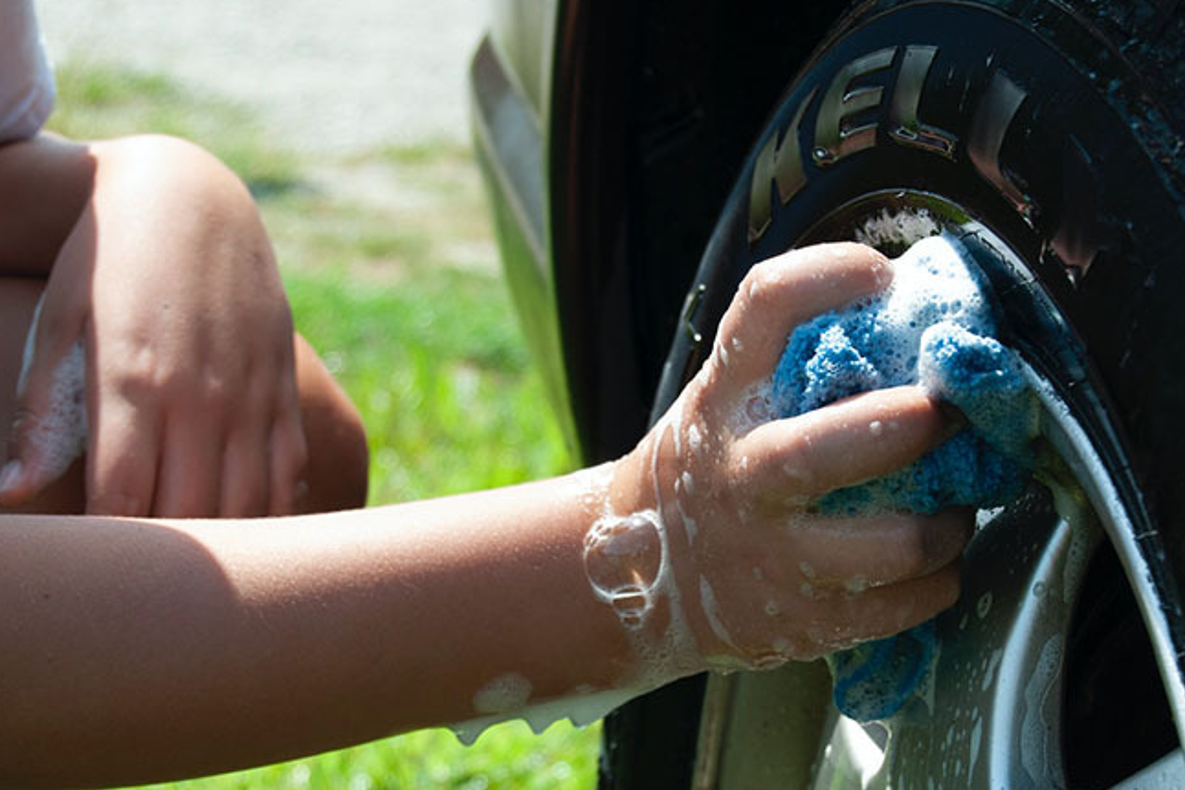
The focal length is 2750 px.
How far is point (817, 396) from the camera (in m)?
0.717
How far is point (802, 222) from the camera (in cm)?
80.6
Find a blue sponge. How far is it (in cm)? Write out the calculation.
Pixel: (945, 475)
Edge pixels: (890, 713), (934, 237)
Size in pixels = sqrt((934 - 890)^2 + (713 - 237)^2) = 478 px
True size ≈ 12.5 cm
Distance from the camera = focal length * true size / size in pixels = 2750 * 12.5 / 478 = 71.9 cm
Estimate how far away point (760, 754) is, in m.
0.919
